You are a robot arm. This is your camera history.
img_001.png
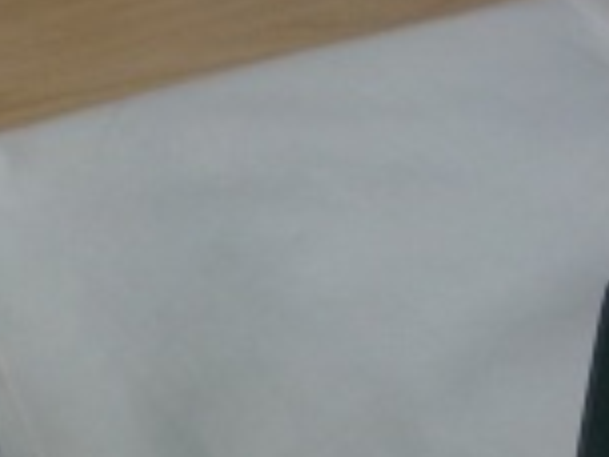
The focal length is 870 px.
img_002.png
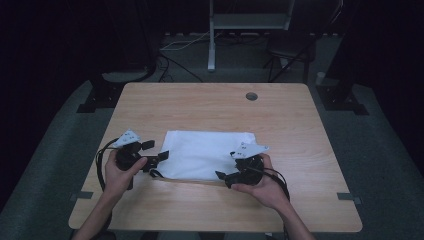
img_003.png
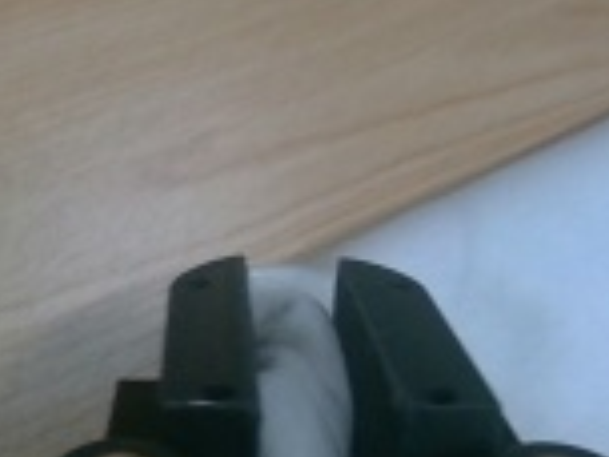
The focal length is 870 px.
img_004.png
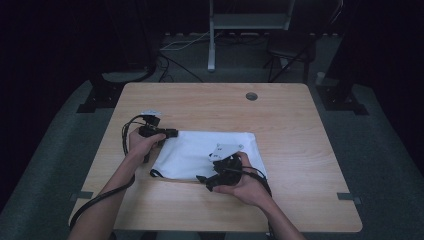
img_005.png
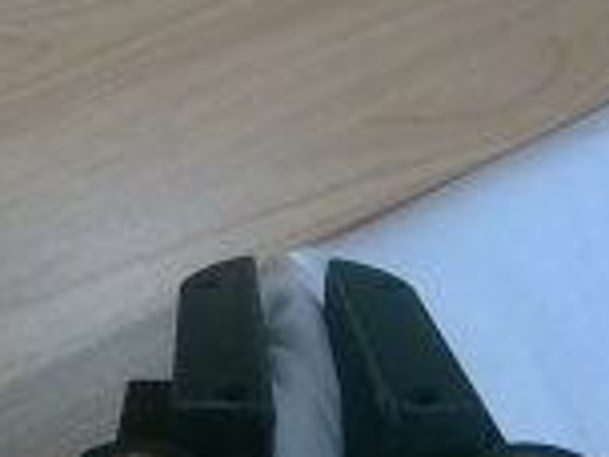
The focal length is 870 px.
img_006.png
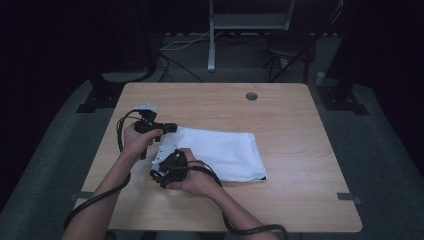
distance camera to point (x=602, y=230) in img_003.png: 160 mm
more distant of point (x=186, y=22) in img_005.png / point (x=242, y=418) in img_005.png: point (x=186, y=22) in img_005.png
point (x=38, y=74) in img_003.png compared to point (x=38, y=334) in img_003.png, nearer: point (x=38, y=334) in img_003.png
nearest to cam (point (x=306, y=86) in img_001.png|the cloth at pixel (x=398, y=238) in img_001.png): the cloth at pixel (x=398, y=238) in img_001.png
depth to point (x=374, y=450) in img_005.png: 77 mm
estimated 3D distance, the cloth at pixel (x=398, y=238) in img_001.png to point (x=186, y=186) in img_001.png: 52 mm
